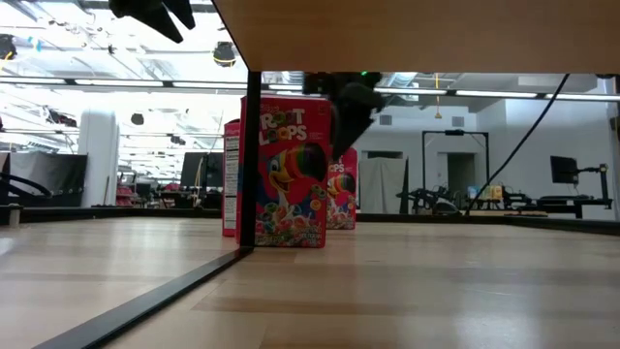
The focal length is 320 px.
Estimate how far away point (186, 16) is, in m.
0.403
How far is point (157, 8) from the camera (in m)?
0.441
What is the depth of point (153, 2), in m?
0.439
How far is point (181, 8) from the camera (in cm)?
39.7
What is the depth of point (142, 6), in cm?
43.2
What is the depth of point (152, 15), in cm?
43.7
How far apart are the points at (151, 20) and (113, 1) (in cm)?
5.5
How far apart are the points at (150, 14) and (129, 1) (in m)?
0.029
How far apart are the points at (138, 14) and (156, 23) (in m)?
0.024
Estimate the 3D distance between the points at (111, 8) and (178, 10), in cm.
13.5
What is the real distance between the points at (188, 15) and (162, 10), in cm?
7.1
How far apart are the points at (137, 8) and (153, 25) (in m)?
0.027
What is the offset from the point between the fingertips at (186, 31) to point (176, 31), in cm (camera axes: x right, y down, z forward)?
-2.0, -0.8, 1.7
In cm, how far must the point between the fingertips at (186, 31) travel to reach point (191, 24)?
3.1
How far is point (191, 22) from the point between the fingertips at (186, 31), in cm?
3.1
